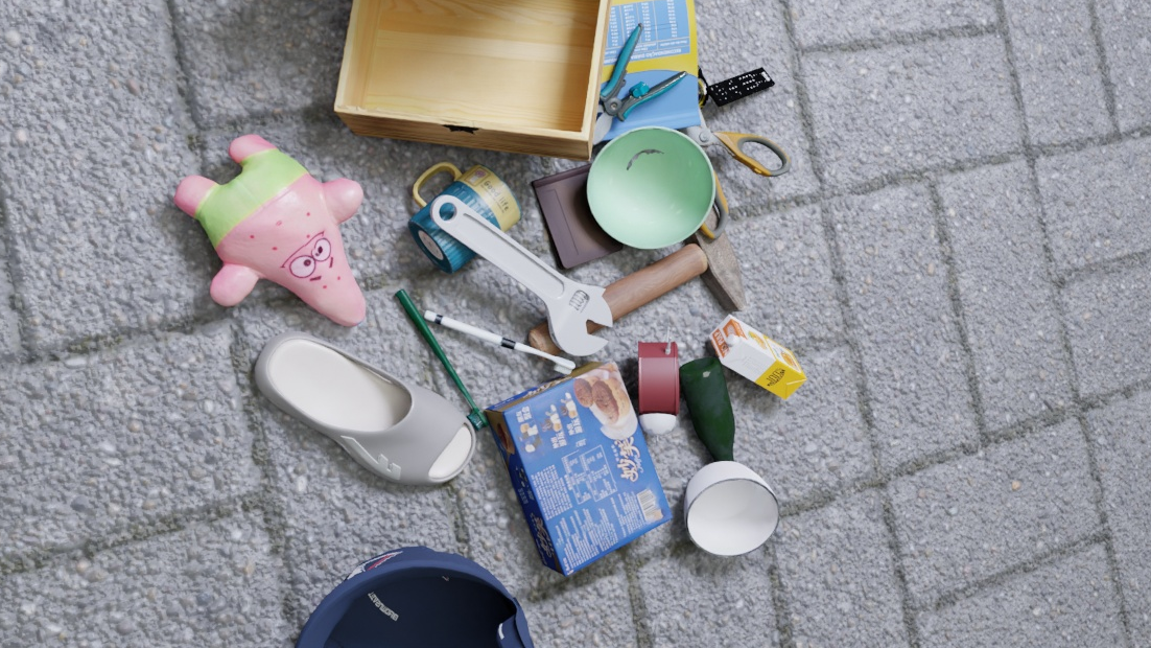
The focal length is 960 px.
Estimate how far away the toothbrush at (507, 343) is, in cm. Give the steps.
Edge pixels: (422, 315), (573, 369)
Real size parallel to the image plane ~ 18.6 cm
Size in the image = sqrt((573 - 422)**2 + (369 - 315)**2) = 160 px
Depth = focal length * real size / size in the image = 960 * 18.6 / 160 = 111.6 cm
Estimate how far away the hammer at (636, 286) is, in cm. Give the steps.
Edge pixels: (528, 334), (742, 282)
Real size parallel to the image plane ~ 27.4 cm
Size in the image = sqrt((742 - 528)**2 + (334 - 282)**2) = 220 px
Depth = focal length * real size / size in the image = 960 * 27.4 / 220 = 119.6 cm
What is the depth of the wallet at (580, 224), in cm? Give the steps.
Edge pixels: (560, 172), (590, 262)
Real size parallel to the image plane ~ 11.7 cm
Size in the image = sqrt((590 - 560)**2 + (262 - 172)**2) = 95 px
Depth = focal length * real size / size in the image = 960 * 11.7 / 95 = 118.2 cm
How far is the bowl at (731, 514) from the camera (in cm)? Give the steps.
Edge pixels: (683, 507), (778, 507)
Real size parallel to the image plane ~ 11.7 cm
Size in the image = 778 - 683 = 95 px
Depth = focal length * real size / size in the image = 960 * 11.7 / 95 = 118.2 cm
